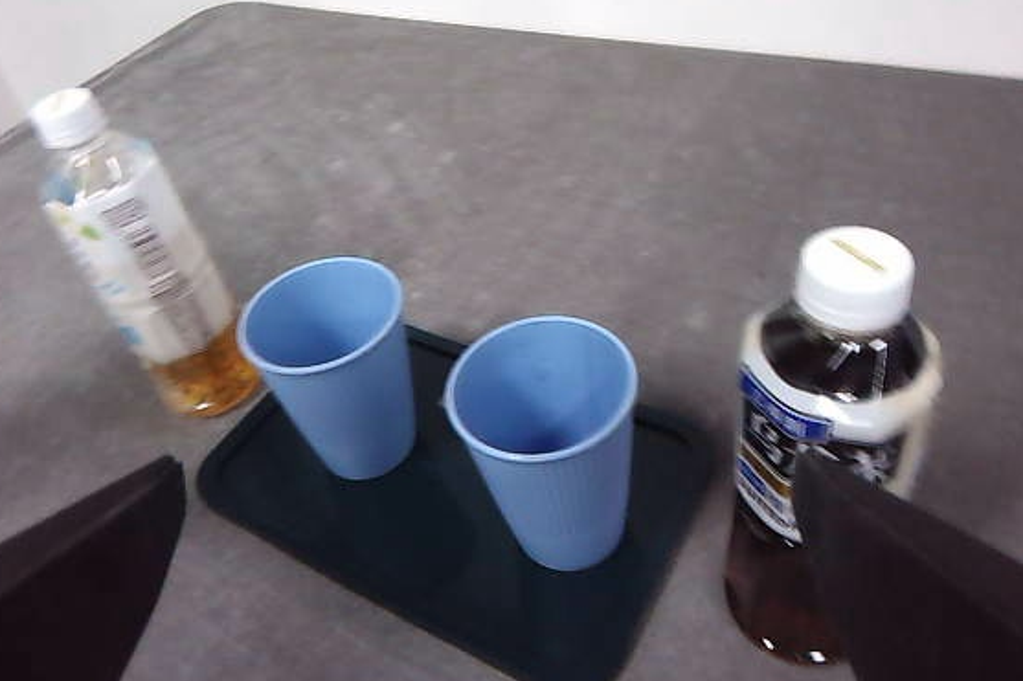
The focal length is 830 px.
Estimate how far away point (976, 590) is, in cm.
8.2
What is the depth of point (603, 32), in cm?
80.9
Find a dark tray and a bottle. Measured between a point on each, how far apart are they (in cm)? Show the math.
Dark tray: pixel (417, 540), depth ≈ 43.1 cm
Bottle: pixel (114, 210), depth ≈ 41.4 cm
Difference across the image ≈ 22.7 cm
Depth difference = 43.1 - 41.4 = 1.7 cm
Total distance = √(difference across the image² + depth difference²) = √(22.7² + 1.7²) = 22.8 cm
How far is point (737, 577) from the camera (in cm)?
36.1
